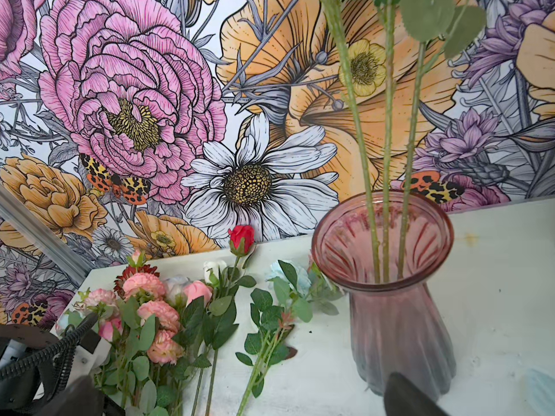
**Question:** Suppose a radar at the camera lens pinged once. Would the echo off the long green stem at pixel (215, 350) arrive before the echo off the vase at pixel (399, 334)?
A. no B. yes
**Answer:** A

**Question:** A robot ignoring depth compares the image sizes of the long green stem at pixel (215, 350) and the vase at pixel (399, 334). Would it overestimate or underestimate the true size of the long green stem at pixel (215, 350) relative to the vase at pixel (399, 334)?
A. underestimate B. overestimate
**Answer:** A

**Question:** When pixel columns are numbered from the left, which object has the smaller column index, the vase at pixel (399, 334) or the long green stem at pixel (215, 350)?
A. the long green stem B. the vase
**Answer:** A

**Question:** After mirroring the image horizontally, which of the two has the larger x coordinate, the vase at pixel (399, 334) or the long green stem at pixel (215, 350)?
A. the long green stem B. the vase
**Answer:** A

